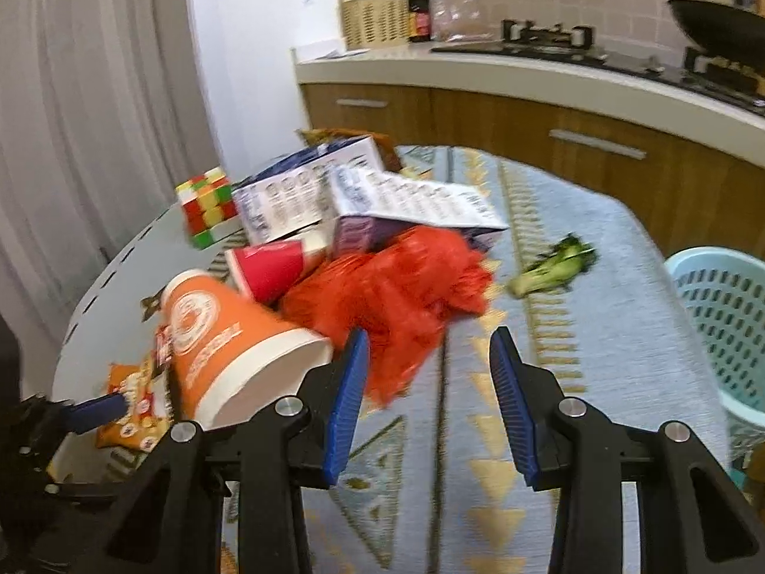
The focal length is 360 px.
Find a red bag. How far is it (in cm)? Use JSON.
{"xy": [398, 299], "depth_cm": 18.4}
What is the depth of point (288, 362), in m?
0.177
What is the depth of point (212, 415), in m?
0.142
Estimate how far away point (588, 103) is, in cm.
43.2
